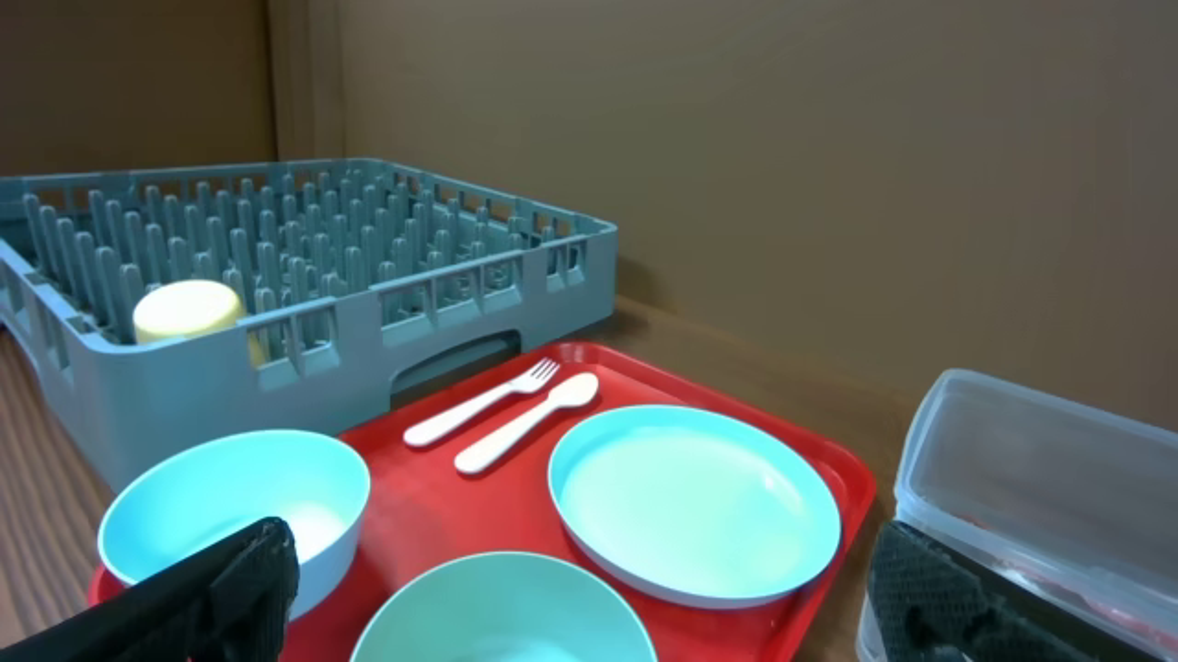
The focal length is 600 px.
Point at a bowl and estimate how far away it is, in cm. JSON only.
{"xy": [288, 475], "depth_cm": 34.4}
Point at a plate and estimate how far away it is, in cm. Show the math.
Pixel: (696, 508)
Opposite edges: (548, 466), (837, 548)
Span in the image = sqrt((837 - 548)^2 + (548 - 466)^2) = 300 px
Real span ≈ 18.0 cm
Distance = focal length * real span / span in the image = 600 * 18.0 / 300 = 36.0 cm
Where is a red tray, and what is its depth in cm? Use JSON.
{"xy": [444, 515], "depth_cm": 36.4}
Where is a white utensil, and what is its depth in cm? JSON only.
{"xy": [575, 392], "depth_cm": 49.6}
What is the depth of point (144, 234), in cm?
58.6
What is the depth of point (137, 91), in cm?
79.3
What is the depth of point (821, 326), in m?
0.61
